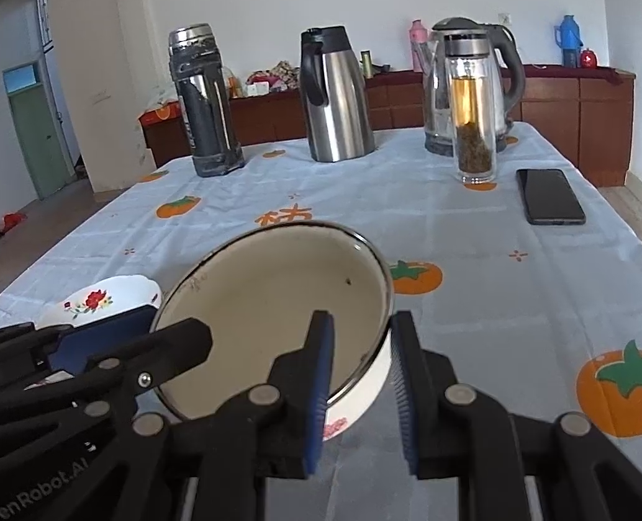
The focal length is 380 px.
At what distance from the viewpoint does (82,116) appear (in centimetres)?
337.8

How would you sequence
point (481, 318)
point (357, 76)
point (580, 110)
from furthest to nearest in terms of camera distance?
point (580, 110)
point (357, 76)
point (481, 318)

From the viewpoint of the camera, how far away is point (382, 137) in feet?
2.61

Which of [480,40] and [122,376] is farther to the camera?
[480,40]

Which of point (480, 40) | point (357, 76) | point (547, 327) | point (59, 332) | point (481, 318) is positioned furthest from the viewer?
point (357, 76)

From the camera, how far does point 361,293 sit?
155mm

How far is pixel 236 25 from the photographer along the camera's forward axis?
8.231 feet

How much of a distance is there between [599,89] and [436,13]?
1204 millimetres

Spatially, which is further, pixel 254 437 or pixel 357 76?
pixel 357 76

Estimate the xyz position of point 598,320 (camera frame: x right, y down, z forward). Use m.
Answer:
(0.222, 0.054, 0.246)

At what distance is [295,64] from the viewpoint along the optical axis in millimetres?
2581

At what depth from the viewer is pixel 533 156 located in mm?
566

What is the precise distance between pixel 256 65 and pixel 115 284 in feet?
9.09

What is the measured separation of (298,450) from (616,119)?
263.6cm

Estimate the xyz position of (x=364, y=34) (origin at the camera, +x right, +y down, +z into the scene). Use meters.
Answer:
(0.275, -1.577, 2.314)

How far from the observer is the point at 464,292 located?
321 mm

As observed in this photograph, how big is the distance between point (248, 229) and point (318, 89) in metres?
0.28

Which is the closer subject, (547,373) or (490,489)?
(490,489)

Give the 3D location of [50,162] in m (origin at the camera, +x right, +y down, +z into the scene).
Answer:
(-4.583, -1.497, 5.040)

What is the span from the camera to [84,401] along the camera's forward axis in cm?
8.7

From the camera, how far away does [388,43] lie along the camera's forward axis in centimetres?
231.0

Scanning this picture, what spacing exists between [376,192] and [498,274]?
0.840ft

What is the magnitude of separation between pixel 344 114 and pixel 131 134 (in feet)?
11.13
